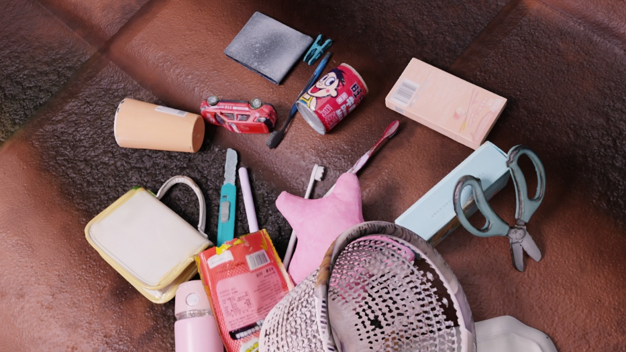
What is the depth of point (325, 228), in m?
0.807
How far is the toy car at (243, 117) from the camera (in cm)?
95.3
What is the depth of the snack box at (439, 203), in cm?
83.8
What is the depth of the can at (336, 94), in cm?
92.6
